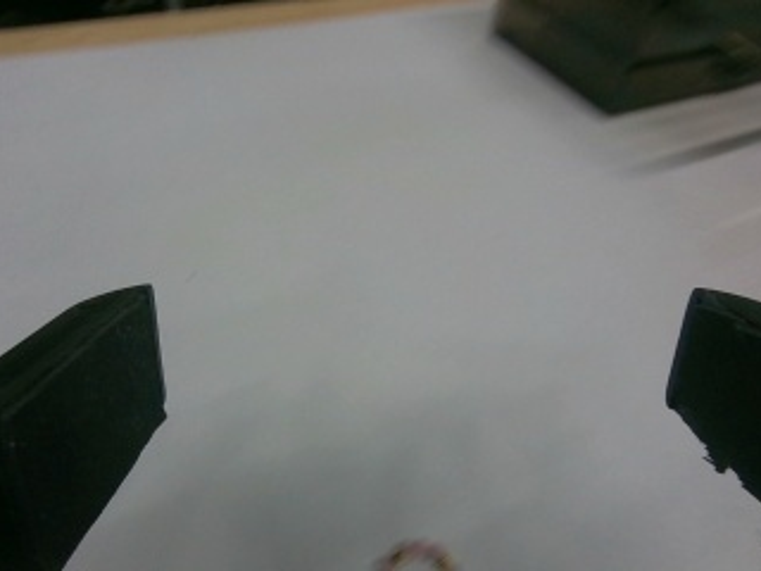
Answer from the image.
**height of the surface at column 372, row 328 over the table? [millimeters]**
About 0mm

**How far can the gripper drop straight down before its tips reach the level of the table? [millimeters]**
About 77mm

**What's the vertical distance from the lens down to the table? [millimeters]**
About 165mm

